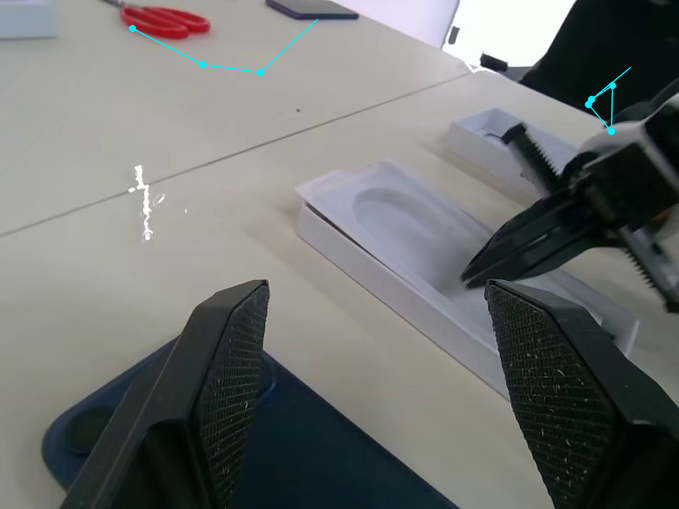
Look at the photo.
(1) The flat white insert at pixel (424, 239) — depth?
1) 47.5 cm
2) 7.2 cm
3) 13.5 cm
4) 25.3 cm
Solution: 4)
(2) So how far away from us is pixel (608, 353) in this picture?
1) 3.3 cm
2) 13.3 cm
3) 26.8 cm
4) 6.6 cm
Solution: 4)
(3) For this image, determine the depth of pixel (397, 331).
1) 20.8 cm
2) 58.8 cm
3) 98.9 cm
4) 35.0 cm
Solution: 1)
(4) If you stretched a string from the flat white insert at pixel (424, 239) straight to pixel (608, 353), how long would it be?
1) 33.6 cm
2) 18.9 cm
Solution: 2)
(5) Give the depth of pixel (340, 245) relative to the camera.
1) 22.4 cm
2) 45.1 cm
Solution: 1)
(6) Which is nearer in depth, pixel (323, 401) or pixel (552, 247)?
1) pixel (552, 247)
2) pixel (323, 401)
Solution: 2)
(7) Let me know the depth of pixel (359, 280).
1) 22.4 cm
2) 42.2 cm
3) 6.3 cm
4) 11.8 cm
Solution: 1)
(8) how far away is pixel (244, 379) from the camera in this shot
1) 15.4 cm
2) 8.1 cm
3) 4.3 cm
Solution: 2)
